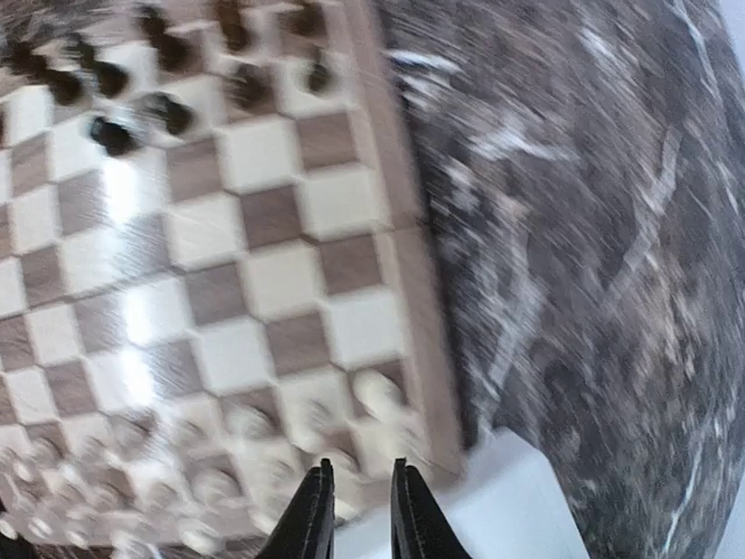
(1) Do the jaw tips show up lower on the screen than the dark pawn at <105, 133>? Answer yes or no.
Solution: Yes.
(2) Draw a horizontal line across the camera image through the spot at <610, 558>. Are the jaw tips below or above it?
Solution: Above.
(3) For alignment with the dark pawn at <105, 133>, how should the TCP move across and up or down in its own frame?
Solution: Left 12.2 cm, up 8.4 cm.
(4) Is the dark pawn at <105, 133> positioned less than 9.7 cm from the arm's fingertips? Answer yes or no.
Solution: No.
